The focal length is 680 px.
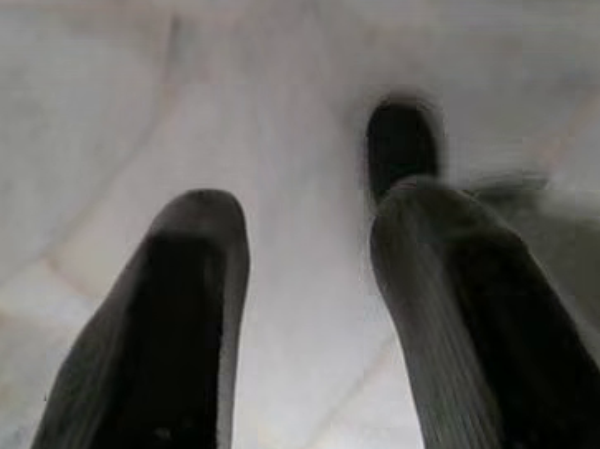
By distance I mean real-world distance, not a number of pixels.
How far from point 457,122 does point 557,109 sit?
3.82 inches

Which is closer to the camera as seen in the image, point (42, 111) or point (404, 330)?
point (404, 330)

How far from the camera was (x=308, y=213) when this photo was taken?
0.674m

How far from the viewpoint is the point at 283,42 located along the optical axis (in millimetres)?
665

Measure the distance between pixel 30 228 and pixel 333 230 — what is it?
1.029 ft

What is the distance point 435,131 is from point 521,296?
0.613m

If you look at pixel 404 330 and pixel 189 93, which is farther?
pixel 189 93

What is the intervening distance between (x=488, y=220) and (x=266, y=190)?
0.595m

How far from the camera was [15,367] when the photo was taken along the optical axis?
27.69 inches

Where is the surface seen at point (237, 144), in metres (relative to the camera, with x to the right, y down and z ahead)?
(-0.063, -0.081, 0.674)

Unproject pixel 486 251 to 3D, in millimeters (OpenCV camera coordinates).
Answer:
(20, 3, 74)

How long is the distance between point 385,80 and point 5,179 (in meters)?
0.406

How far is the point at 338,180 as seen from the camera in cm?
67.0

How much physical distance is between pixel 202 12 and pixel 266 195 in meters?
0.198

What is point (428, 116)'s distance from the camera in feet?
2.173

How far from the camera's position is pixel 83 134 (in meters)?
0.681

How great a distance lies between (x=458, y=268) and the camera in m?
0.072

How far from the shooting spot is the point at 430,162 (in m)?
0.649

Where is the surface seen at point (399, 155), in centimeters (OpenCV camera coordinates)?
(9.5, -6.6, 64.9)

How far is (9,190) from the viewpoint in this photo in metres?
0.690
